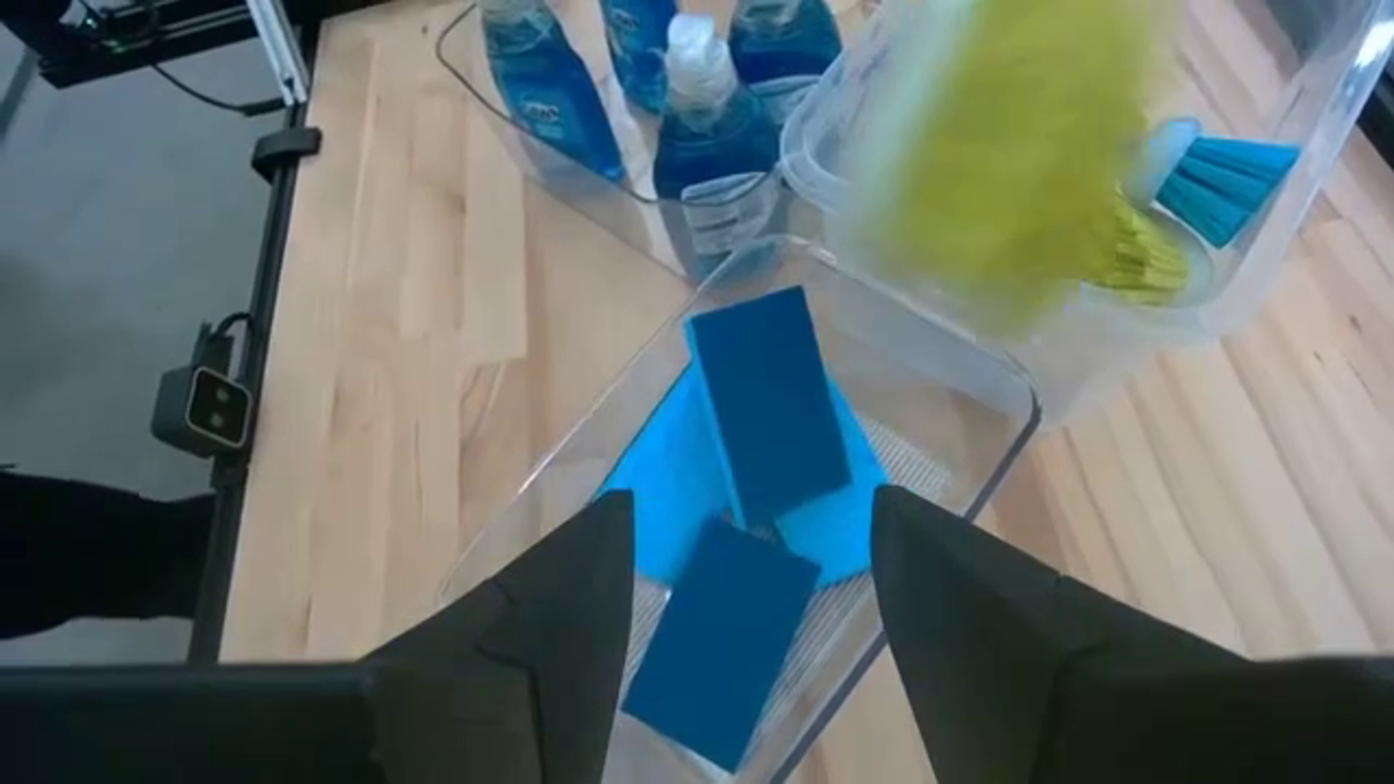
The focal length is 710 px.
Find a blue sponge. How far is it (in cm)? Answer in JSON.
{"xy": [743, 591], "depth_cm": 34.6}
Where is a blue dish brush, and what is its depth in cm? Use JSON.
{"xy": [1212, 177], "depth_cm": 24.4}
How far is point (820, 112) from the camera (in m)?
0.308
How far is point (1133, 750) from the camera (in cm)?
5.2
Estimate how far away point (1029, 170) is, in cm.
24.6
